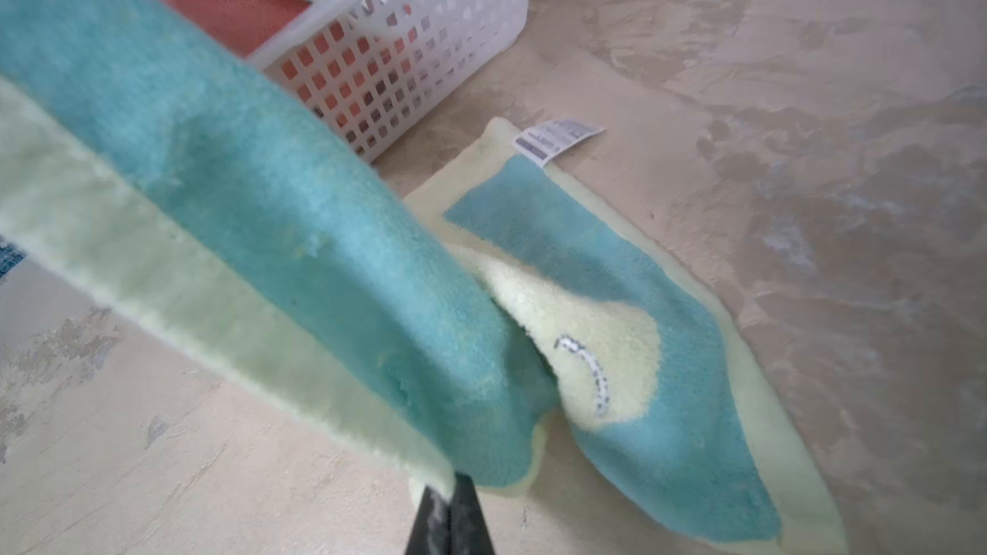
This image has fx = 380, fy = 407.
> How much lateral travel brings the tool tip in line with the white basket at (410, 20)? A rough figure will do. Don't use digits.
left by two centimetres
> Estimate how much forward motion is left before the fingertips draw even with the white basket at (410, 20). A rough figure will do. Don't use digits.
twenty centimetres
